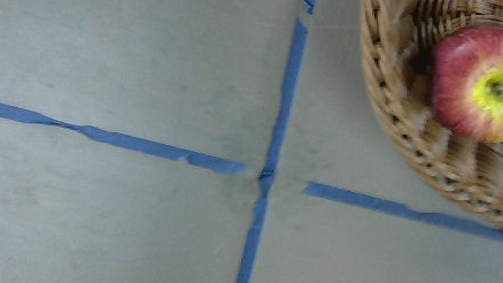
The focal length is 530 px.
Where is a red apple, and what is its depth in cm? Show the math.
Pixel: (492, 71)
Edge pixels: (489, 25), (489, 142)
Size in pixels = 142 - 25 = 117 px
Real size ≈ 6.5 cm
Distance = focal length * real size / size in pixels = 530 * 6.5 / 117 = 29.4 cm
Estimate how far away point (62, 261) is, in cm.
39.4
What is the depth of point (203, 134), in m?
0.37
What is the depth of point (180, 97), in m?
0.37
